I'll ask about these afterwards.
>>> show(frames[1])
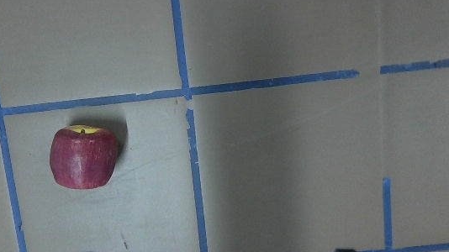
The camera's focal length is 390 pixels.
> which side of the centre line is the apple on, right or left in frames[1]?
left
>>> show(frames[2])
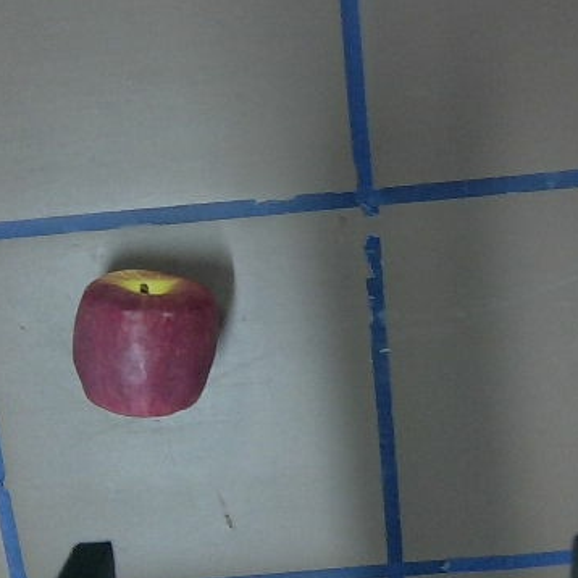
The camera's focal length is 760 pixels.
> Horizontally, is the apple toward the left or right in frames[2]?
left
